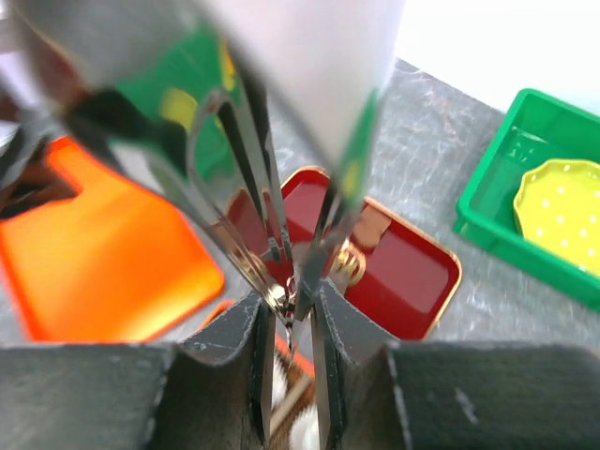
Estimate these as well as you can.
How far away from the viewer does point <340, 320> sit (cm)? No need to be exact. That's 9 cm.
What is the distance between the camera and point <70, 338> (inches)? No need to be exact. 16 in from the camera.
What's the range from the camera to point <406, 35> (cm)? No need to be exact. Close to 61 cm.
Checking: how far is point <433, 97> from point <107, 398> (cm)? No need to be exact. About 63 cm apart.
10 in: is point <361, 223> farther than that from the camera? yes
